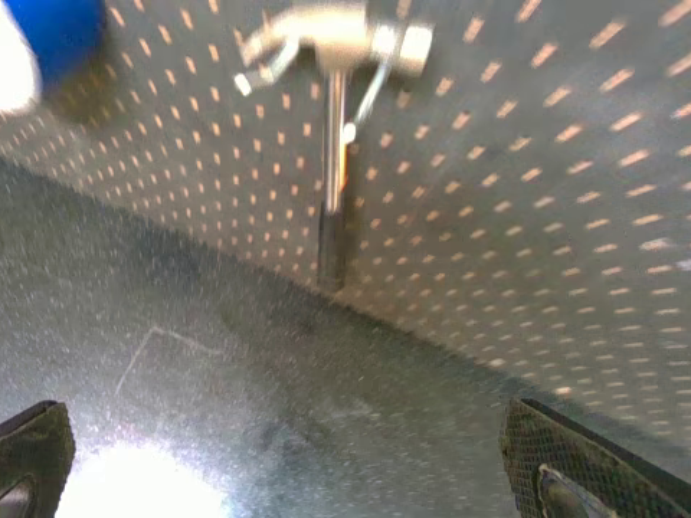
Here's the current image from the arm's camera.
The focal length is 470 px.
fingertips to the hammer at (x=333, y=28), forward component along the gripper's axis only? 12.9 centimetres
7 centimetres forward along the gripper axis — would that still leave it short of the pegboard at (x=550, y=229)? yes
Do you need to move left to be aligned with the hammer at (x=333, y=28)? no
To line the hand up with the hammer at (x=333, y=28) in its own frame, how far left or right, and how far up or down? right 1.5 centimetres, then up 6.8 centimetres
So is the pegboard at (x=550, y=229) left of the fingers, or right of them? right
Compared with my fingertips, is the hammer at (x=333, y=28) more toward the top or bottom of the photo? top
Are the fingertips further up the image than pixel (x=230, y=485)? yes
